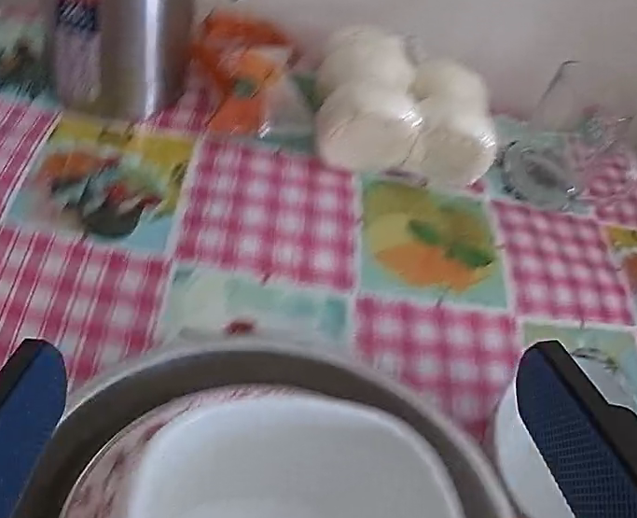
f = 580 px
| the checked tablecloth at (x=263, y=203) depth (from camera) | 16.3 inches. |
| the round white bowl at (x=519, y=464) depth (from camera) | 11.8 inches. |
| the spot at pixel (x=54, y=258) depth (from camera) | 13.4 inches. |
| the spot at pixel (x=109, y=347) depth (from camera) | 12.5 inches. |
| the spot at pixel (x=281, y=226) depth (from camera) | 15.9 inches. |
